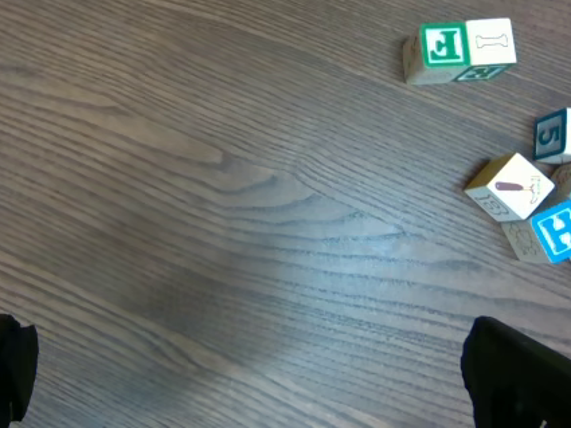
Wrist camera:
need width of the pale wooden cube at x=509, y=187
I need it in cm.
Roughly 3.9 cm.
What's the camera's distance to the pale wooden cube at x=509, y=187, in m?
Roughly 0.265 m.
